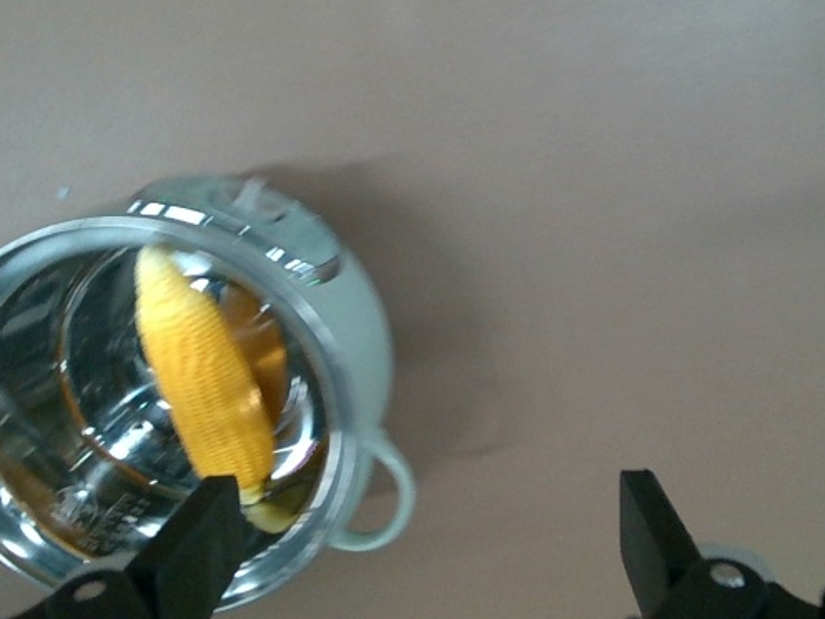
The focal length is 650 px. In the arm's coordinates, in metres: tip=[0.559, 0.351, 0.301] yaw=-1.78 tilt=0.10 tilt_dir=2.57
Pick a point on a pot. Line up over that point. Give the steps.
Pot: at (356, 330)
Where the gripper would land: (471, 247)
Offset right in the image ≈ -0.061 m
Offset up in the image ≈ -0.028 m
Image right, in the arm's axes = (cos(yaw), sin(yaw)) = (cos(-1.78), sin(-1.78)) = (-0.208, -0.978)
Image up, in the arm's axes = (-sin(yaw), cos(yaw)) = (0.978, -0.208)
Move = offset right * image right + offset up * image up = -0.061 * (-0.208, -0.978) + (-0.028) * (0.978, -0.208) = (-0.015, 0.065) m
Goal = tip + move = (0.559, 0.351) + (-0.015, 0.065) = (0.544, 0.416) m
Distance to move = sqrt((-0.015)^2 + 0.065^2) = 0.067 m
Lined up before the move (within 0.02 m)? 0.067 >= 0.02, so no
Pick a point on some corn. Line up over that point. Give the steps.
Corn: at (197, 380)
Where the gripper would land: (471, 247)
Offset right in the image ≈ -0.139 m
Offset up in the image ≈ -0.044 m
Image right, in the arm's axes = (cos(yaw), sin(yaw)) = (cos(-1.78), sin(-1.78)) = (-0.208, -0.978)
Image up, in the arm's axes = (-sin(yaw), cos(yaw)) = (0.978, -0.208)
Move = offset right * image right + offset up * image up = -0.139 * (-0.208, -0.978) + (-0.044) * (0.978, -0.208) = (-0.014, 0.145) m
Goal = tip + move = (0.559, 0.351) + (-0.014, 0.145) = (0.545, 0.496) m
Distance to move = sqrt((-0.014)^2 + 0.145^2) = 0.146 m
Lined up before the move (within 0.02 m)? 0.146 >= 0.02, so no
